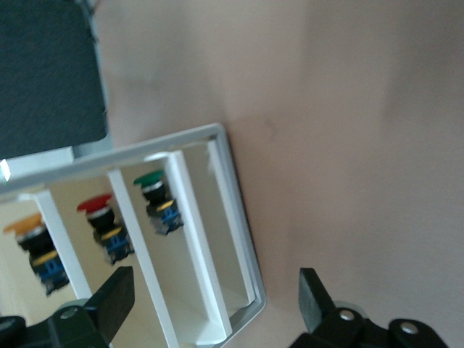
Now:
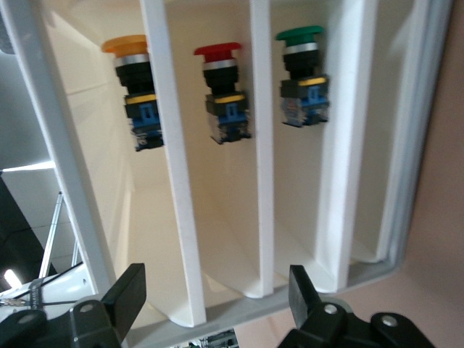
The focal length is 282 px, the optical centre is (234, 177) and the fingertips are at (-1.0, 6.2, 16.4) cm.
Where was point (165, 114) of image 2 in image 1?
[66, 259]
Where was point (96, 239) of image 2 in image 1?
out of view
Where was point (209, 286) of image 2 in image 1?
out of view
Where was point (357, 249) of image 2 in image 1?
[237, 299]
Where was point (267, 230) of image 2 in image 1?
[163, 314]
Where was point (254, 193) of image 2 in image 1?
[146, 291]
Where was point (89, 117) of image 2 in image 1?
out of view
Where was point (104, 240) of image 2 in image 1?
out of view
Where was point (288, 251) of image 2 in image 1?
[191, 323]
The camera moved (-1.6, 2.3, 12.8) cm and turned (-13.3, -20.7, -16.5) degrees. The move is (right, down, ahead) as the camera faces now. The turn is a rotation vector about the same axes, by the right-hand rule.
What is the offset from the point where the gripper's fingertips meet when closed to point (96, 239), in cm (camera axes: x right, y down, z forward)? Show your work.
In image 1: out of view, so can't triangulate
Estimated depth ≈ 19.0 cm
Right of the camera ≈ -9.4 cm
Down from the camera ≈ 4.3 cm
From the fingertips = (right, down, depth) - fingertips = (-9.4, 4.3, 19.0) - (-1.0, 6.2, 16.4) = (-8.4, -1.9, 2.6) cm
Between the fingers? no
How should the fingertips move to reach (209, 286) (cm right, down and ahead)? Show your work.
In image 1: out of view, so can't triangulate
Estimated depth ≈ 28.2 cm
Right of the camera = (x - centre x) * depth / focal length = (209 - 234) * 28.2 / 282 = -2.5 cm
Down from the camera = (y - centre y) * depth / focal length = (286 - 177) * 28.2 / 282 = 10.9 cm
From the fingertips = (right, down, depth) - fingertips = (-2.5, 10.9, 28.2) - (-1.0, 6.2, 16.4) = (-1.5, 4.7, 11.8) cm
Between the fingers? no
